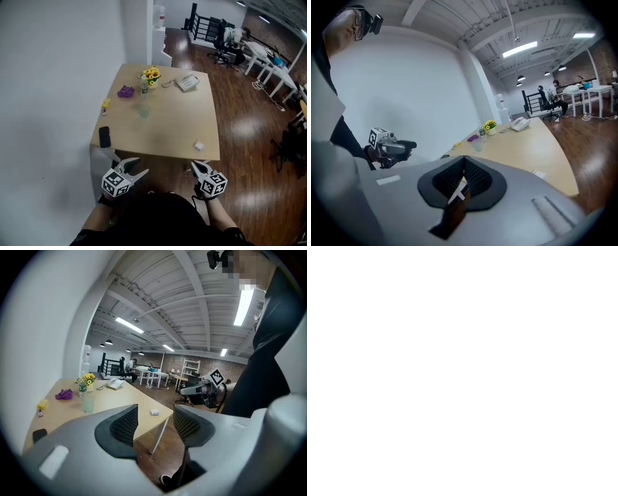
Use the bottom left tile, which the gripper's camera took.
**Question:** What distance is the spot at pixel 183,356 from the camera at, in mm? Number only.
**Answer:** 5014

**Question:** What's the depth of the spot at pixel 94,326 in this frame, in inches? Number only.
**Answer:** 132

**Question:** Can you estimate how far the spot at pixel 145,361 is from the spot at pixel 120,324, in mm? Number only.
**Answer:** 3434

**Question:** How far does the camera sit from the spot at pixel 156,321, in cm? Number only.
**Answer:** 225

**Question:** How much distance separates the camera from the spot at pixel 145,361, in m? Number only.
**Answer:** 5.92

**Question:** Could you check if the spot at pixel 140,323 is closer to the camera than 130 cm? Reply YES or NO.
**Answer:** NO.

